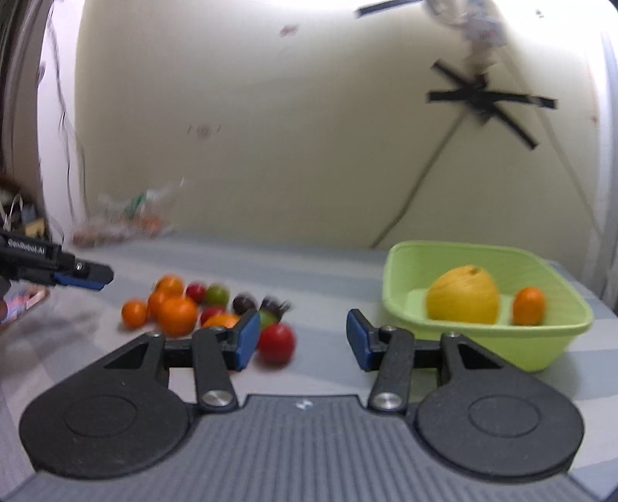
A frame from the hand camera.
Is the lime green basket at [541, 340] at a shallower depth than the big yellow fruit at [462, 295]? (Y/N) Y
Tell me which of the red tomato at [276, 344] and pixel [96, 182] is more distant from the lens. pixel [96, 182]
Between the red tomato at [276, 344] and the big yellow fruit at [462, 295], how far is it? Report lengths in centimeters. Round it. 14 cm
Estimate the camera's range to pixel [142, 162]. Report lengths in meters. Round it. 0.62 m
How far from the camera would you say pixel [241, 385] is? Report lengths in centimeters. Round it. 18 cm
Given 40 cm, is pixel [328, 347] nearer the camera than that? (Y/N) Y
